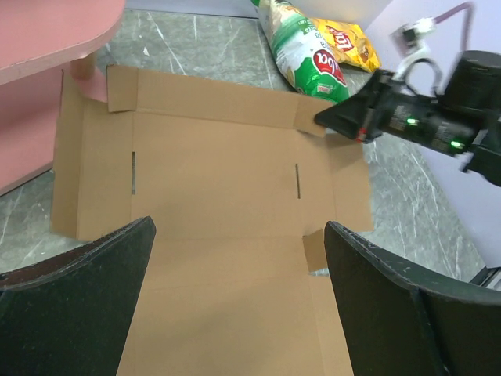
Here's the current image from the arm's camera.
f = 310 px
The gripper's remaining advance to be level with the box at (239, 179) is 23.3 cm.
